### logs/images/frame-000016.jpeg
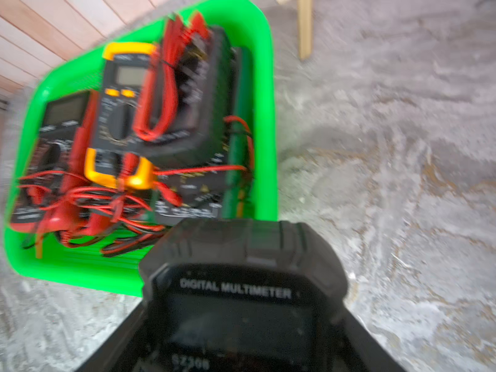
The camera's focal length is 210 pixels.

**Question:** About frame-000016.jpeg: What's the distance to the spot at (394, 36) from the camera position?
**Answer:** 23.7cm

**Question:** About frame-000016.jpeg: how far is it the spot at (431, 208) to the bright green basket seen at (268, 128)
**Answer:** 17.3cm

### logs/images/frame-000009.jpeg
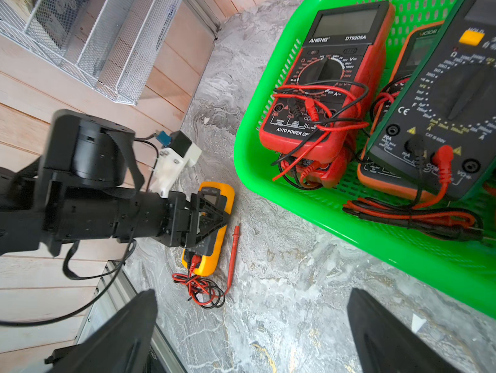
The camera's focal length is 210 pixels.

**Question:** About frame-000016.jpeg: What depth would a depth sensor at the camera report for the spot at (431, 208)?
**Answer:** 20.4cm

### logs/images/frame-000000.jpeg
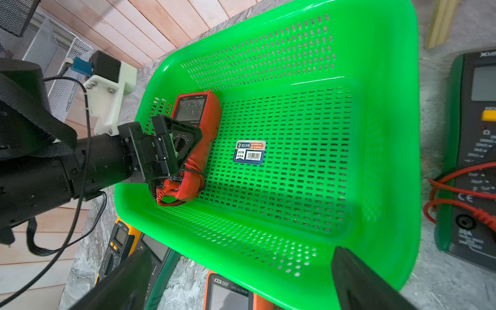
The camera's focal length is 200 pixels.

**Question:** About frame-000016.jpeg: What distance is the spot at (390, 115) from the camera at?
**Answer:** 22.6cm

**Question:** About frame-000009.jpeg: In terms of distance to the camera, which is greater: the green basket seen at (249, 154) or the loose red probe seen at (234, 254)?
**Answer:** The loose red probe

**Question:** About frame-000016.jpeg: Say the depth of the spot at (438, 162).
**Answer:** 20.7cm

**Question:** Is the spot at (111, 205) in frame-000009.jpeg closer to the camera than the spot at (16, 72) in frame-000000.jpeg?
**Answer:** No

